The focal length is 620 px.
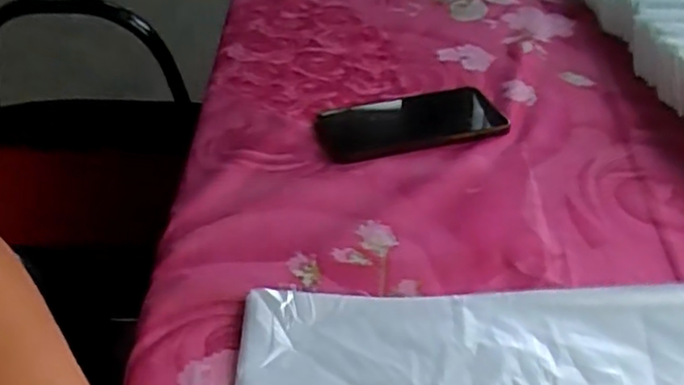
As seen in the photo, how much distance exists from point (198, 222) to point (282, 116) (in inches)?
5.87

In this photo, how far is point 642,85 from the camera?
24.43 inches

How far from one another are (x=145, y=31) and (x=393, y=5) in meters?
0.384

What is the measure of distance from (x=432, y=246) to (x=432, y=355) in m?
0.090

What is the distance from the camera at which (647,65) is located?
2.033 ft

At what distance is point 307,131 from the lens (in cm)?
55.8

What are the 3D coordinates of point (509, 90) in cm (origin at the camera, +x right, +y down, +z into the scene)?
(16.2, -9.9, 60.0)

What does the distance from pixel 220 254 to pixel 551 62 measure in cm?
40.5

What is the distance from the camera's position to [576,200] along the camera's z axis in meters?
0.483

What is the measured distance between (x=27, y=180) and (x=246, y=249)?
24.13 inches

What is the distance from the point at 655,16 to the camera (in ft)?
1.995

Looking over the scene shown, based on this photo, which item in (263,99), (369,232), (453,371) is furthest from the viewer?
(263,99)

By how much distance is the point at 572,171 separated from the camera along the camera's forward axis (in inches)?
20.01

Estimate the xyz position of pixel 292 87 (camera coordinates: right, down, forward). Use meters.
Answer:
(-0.049, -0.103, 0.612)

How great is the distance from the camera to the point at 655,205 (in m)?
0.481

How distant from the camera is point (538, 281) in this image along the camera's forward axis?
42.3 centimetres

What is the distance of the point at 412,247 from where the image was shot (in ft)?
1.448

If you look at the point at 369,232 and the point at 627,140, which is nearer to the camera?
the point at 369,232

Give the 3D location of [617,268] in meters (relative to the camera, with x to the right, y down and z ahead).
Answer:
(0.191, 0.053, 0.430)

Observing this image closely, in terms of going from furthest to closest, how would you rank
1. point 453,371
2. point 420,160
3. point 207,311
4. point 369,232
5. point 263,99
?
1. point 263,99
2. point 420,160
3. point 369,232
4. point 207,311
5. point 453,371

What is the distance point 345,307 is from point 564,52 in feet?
1.348

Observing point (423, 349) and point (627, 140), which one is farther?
point (627, 140)

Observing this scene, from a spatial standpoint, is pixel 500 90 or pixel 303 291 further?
pixel 500 90
